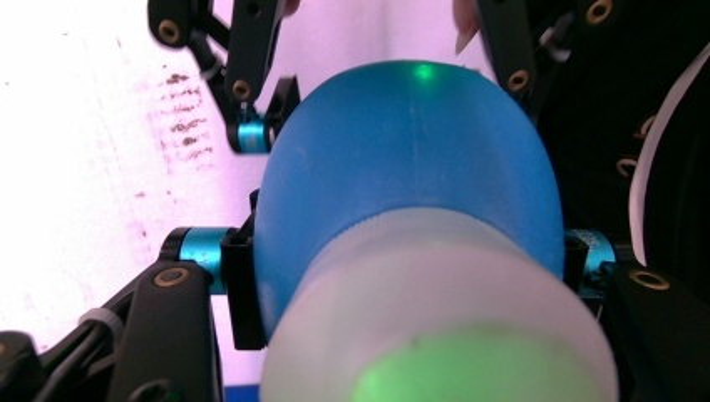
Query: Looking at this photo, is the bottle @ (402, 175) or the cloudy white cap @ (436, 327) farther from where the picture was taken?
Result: The bottle is further away.
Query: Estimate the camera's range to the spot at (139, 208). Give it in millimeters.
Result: I'd estimate 283 mm.
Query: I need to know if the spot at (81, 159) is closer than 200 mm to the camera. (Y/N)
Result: N
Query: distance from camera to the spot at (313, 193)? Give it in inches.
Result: Its depth is about 3 in.
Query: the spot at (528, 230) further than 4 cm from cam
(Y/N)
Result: Y
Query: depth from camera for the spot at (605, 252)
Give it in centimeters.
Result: Close to 10 cm.
